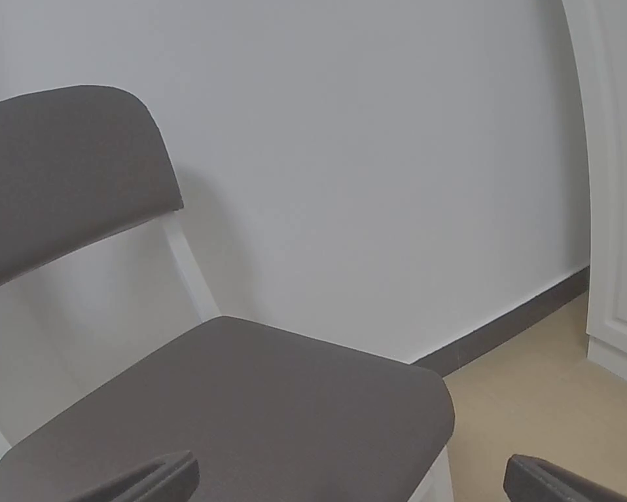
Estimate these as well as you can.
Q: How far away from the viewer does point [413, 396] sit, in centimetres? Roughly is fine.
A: 21
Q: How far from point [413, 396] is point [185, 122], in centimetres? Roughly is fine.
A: 54
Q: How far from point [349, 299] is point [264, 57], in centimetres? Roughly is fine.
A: 48
